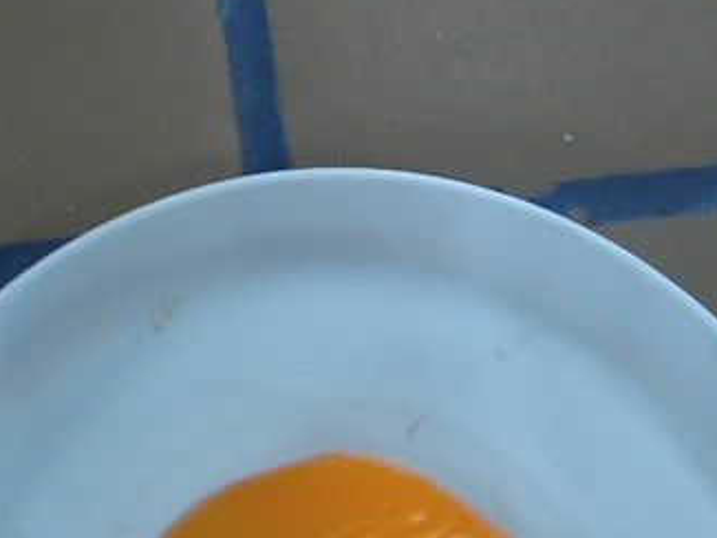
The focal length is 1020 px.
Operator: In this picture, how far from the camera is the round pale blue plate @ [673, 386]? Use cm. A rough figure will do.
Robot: 20 centimetres
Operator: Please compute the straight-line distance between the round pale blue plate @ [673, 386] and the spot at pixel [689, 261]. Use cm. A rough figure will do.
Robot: 3 centimetres
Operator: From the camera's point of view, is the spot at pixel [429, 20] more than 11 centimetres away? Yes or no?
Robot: Yes
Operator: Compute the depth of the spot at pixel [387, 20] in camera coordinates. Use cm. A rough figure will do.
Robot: 21 centimetres
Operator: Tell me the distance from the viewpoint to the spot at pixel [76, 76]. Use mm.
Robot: 206 millimetres
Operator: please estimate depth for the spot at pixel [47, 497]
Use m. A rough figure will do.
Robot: 0.19 metres
